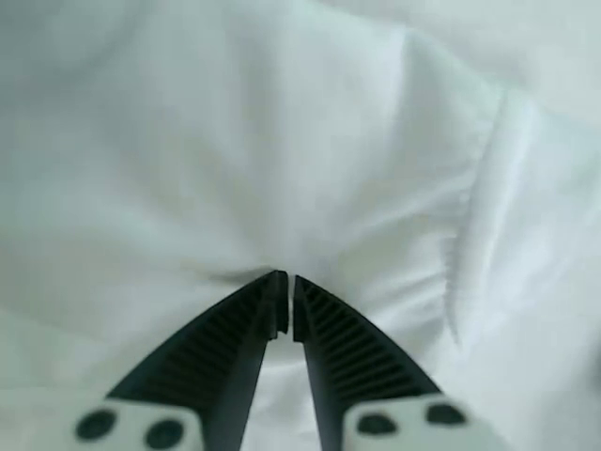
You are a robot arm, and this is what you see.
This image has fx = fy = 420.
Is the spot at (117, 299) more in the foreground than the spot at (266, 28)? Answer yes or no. No.
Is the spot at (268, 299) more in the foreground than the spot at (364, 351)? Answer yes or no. No.
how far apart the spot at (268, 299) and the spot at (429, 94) Approximately 2.8 in.
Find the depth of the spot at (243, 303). Approximately 4.5 in.
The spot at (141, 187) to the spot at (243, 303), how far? Approximately 1.7 in.
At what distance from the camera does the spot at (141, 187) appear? Approximately 4.7 in.
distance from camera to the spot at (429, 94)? Approximately 4.5 in.
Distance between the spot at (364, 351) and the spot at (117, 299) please Approximately 3.1 in.
